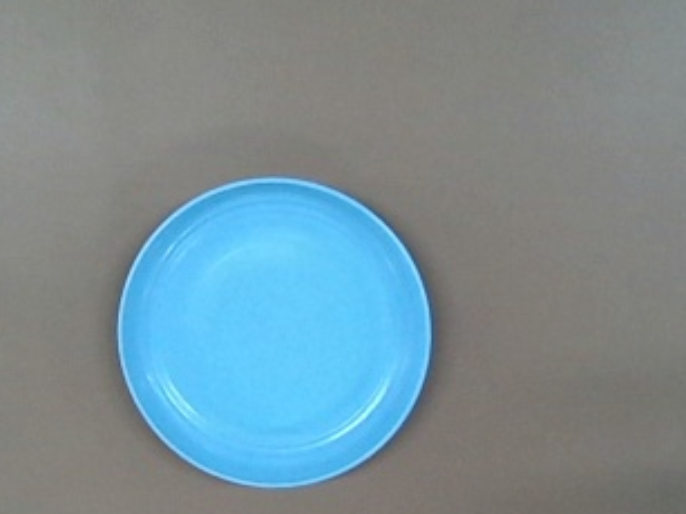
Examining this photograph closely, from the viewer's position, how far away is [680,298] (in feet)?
1.906

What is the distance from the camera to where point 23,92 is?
1.837ft

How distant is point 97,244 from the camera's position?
568 millimetres

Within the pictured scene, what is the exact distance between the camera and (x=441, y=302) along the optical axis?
57.7 cm

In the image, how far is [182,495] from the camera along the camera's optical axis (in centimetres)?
58.0

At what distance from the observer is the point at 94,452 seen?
0.577m

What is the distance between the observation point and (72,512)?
579mm

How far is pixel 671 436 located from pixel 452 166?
0.771ft

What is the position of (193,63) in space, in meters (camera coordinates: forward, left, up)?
(0.562, 0.096, 0.121)

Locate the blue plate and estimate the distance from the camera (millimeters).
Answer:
(275, 331), 569 millimeters

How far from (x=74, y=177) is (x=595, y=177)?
33.5 cm

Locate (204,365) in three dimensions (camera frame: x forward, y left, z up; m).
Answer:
(0.568, 0.092, -0.072)

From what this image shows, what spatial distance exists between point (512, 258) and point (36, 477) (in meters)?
0.357

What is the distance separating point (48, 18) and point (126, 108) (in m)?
0.073

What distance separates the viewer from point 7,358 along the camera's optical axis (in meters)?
0.571
